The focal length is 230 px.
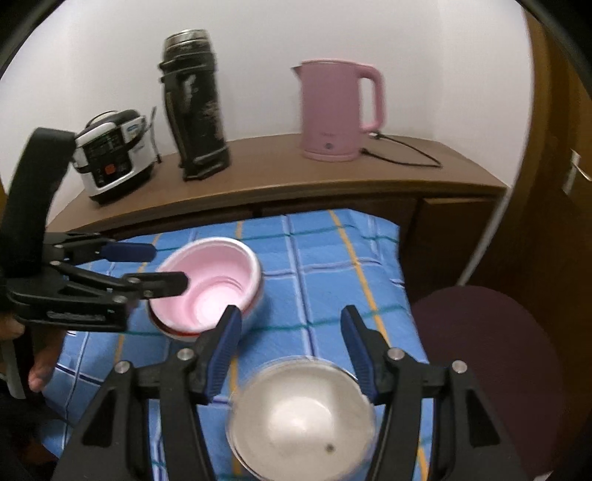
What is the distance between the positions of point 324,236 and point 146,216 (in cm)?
34.1

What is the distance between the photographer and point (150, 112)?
0.543 metres

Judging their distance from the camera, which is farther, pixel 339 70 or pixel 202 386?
pixel 339 70

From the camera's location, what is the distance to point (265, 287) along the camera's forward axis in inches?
10.92

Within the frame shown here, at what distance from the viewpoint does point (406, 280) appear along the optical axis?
577mm

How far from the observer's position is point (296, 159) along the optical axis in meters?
0.478

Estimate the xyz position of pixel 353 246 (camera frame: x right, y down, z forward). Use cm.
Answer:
(9.3, -0.9, 31.8)

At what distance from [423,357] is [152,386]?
241 millimetres

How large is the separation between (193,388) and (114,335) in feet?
0.864

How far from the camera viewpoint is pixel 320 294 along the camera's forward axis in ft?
0.866

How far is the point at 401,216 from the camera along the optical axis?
45.1 cm

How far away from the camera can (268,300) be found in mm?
261

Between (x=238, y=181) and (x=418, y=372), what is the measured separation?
0.412 metres

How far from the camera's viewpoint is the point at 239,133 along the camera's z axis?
0.660 metres

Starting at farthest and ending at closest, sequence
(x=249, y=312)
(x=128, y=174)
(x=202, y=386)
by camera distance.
(x=128, y=174) > (x=249, y=312) > (x=202, y=386)

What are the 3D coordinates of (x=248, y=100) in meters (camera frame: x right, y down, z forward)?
(-0.130, -0.478, 0.589)

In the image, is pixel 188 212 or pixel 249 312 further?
pixel 188 212

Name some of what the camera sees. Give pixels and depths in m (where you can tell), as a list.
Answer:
- black thermos (196, 104): 0.340 m
- dark round stool (488, 363)
- wooden cabinet (296, 178): 0.398 m
- rice cooker (111, 155): 0.353 m
- white bowl (302, 414): 0.162 m
- pink kettle (339, 111): 0.393 m
